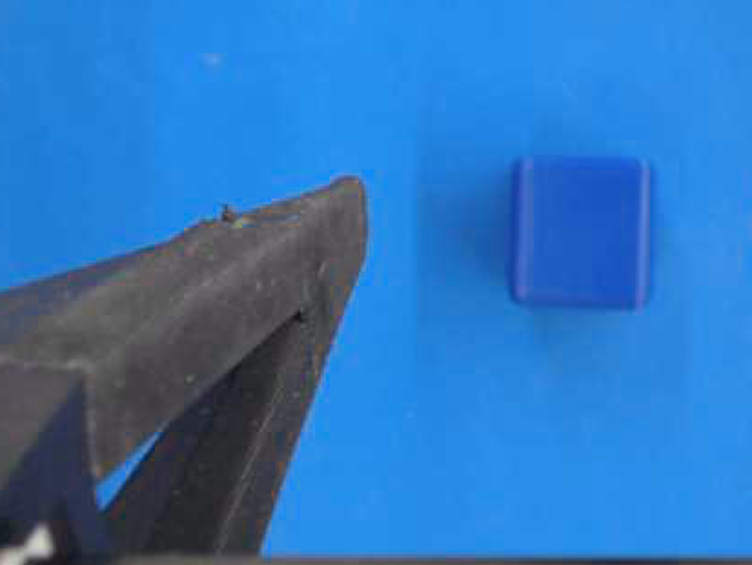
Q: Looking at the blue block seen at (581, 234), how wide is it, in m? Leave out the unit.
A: 0.037
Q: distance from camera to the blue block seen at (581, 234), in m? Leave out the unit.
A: 0.312
